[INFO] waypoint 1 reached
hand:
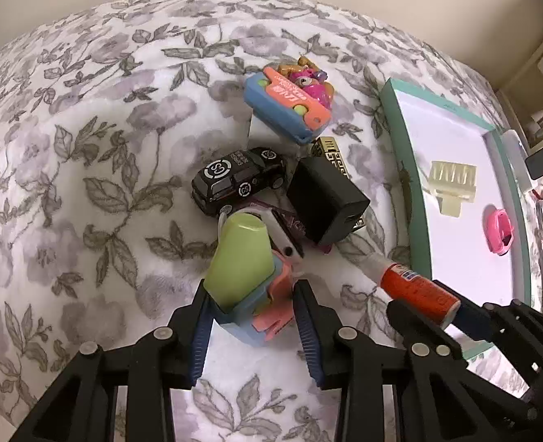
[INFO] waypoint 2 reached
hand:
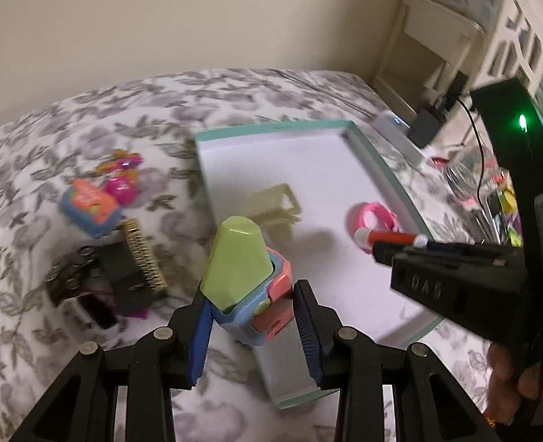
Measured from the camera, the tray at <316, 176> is 31 cm away.
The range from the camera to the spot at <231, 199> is 27 cm.
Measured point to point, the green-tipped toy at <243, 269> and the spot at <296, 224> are 17 cm apart.
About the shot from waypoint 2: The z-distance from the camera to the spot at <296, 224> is 26 cm.
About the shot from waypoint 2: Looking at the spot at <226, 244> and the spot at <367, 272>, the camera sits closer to the spot at <226, 244>.
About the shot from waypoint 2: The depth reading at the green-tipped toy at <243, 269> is 9 cm.
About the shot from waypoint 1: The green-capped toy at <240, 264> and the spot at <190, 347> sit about 4 cm from each other.
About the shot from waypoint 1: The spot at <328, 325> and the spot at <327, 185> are 9 cm apart.
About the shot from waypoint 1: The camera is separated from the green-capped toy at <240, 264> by 9 cm.
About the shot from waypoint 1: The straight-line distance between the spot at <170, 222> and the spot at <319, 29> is 33 cm.
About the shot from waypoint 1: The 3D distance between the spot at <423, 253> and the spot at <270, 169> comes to 14 cm.
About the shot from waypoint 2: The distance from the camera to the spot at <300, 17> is 40 cm.
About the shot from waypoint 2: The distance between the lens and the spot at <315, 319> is 9 cm.
